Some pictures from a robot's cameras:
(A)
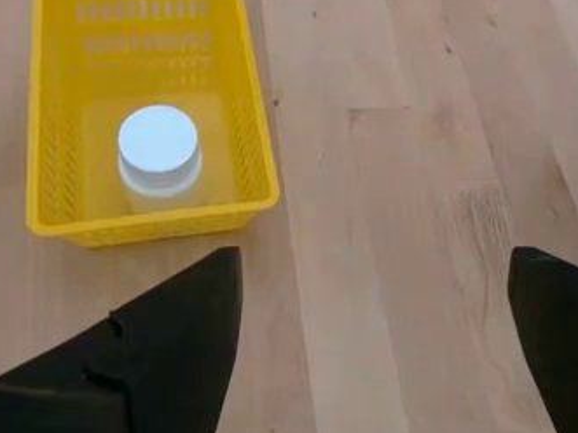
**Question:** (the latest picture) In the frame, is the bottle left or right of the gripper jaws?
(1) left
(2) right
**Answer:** 1

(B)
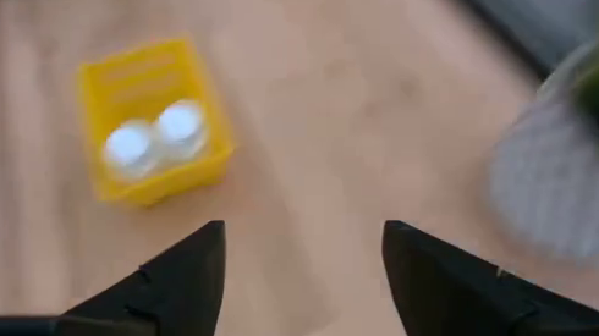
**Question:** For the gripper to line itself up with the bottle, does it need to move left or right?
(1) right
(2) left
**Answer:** 2

